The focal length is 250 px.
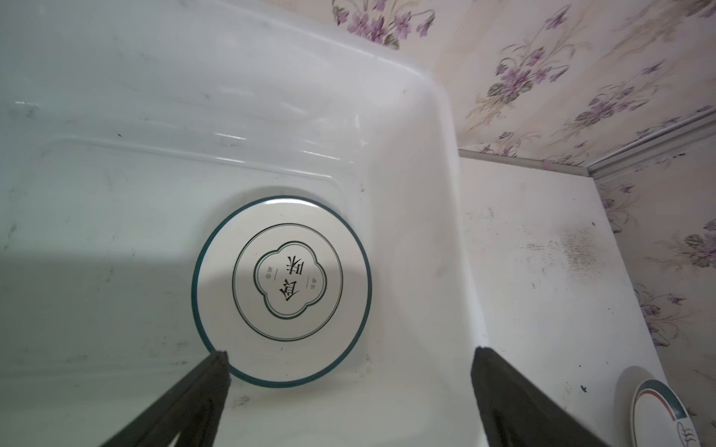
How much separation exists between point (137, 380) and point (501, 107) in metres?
0.556

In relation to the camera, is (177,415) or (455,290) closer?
(177,415)

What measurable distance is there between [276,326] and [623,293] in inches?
26.09

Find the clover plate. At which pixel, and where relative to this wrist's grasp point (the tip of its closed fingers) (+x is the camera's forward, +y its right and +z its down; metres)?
[281,289], offset (0.176, -0.077, 0.019)

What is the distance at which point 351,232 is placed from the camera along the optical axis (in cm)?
31.2

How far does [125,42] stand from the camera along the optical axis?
202 mm

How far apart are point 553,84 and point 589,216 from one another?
31.3 cm

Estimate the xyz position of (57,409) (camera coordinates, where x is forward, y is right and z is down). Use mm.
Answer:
(195, -230, 138)

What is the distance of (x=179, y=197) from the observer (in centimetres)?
26.5

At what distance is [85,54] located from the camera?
0.681 feet

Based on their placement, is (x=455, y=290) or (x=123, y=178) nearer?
(x=455, y=290)

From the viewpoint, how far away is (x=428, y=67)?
32.7cm

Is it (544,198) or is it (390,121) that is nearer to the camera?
(390,121)

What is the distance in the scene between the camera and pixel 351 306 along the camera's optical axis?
0.939 ft

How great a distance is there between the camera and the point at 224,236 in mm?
267

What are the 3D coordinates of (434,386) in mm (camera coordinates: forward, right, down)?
(198, 64, 122)

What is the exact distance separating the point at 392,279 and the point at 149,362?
23.3 centimetres

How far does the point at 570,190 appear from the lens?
0.536 m
